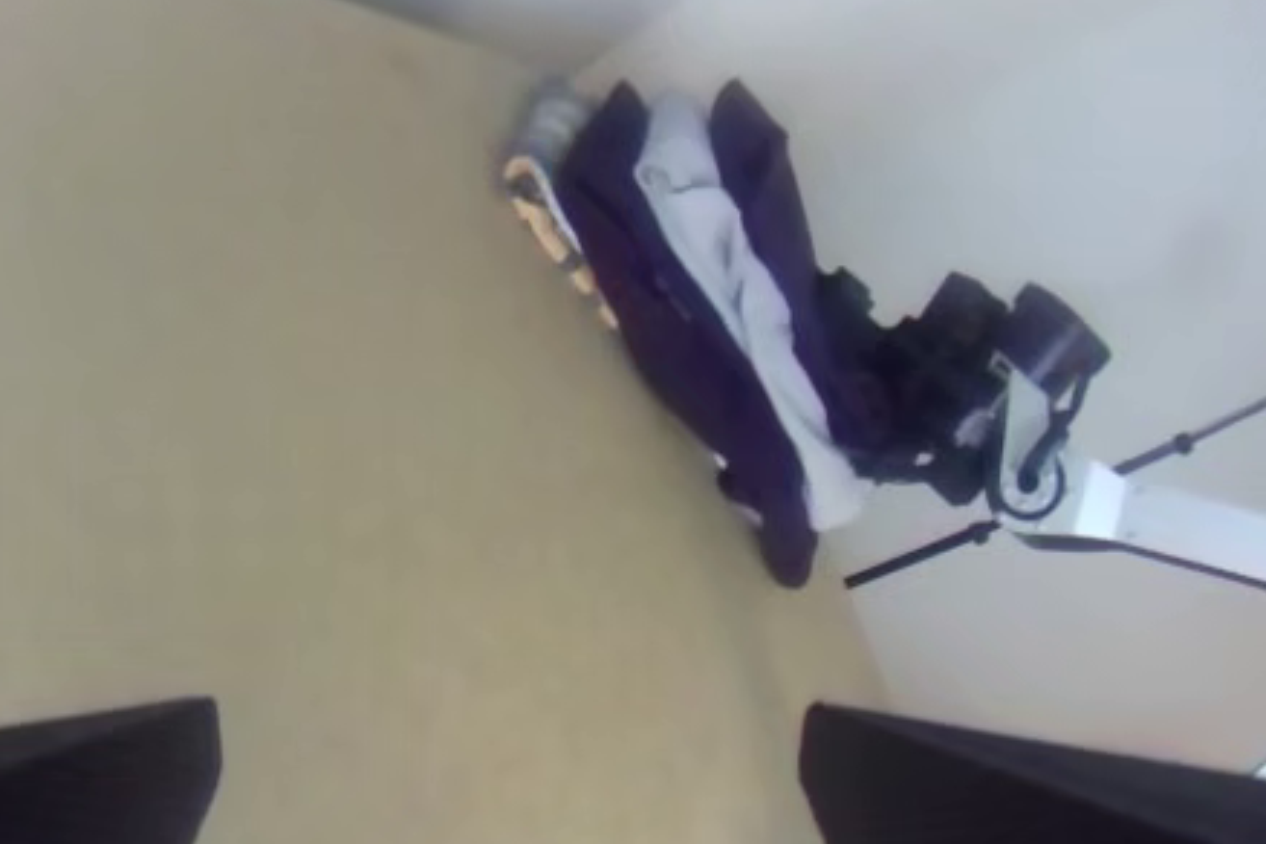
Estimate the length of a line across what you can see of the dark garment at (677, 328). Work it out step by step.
True size ≈ 32.3 cm
Edges: (587, 121), (789, 585)
Size in pixels = √((789 - 587)² + (585 - 121)²) = 506 px
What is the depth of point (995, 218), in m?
1.64
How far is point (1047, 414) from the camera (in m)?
0.51
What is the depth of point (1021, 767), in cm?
7.1
